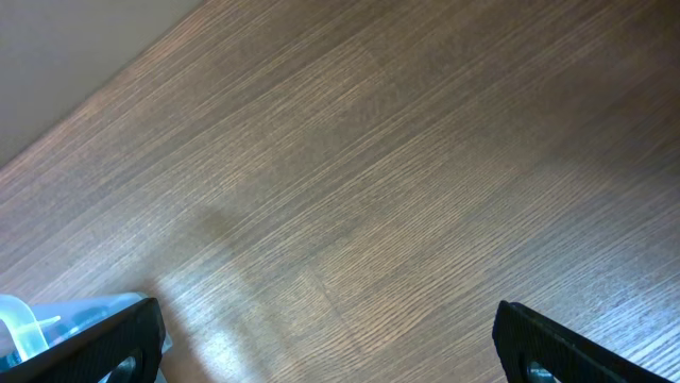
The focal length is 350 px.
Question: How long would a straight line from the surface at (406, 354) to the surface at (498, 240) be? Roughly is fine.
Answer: about 13 cm

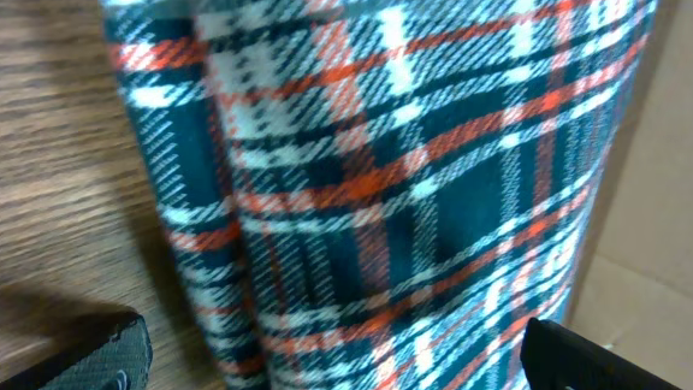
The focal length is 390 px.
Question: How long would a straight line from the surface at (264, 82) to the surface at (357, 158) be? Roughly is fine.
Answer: about 2 cm

